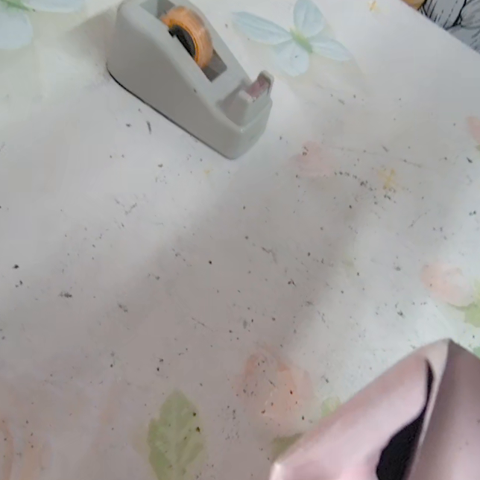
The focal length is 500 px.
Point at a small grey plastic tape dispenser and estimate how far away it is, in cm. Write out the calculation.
Location: (168, 60)
Edges: (158, 111), (217, 34)
Size in pixels = sqrt((217 - 158)^2 + (111 - 34)^2) = 97 px
Actual size: about 6.4 cm
Distance = focal length * actual size / size in pixels = 500 * 6.4 / 97 = 33.0 cm
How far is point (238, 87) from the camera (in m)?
0.358
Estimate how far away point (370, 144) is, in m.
0.416
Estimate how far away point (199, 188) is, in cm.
34.0
